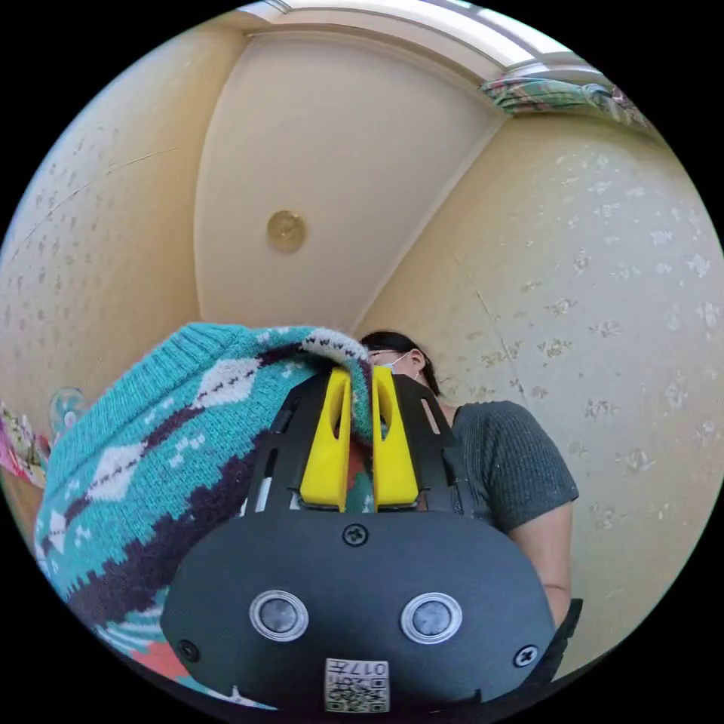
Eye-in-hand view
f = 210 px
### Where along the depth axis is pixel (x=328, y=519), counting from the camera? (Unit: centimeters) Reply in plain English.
From the lens, pixel (x=328, y=519) is about 4.9 cm away.

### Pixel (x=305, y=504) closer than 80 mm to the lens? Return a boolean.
True

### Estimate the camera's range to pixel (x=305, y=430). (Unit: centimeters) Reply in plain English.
The distance between the lens and pixel (x=305, y=430) is 8.1 cm.

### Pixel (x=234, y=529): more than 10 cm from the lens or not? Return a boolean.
False

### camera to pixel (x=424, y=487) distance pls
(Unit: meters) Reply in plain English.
The depth of pixel (x=424, y=487) is 0.063 m.

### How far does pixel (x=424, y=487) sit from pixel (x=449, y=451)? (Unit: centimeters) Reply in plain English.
Measured in 3D, the distance from pixel (x=449, y=451) to pixel (x=424, y=487) is 1.8 cm.

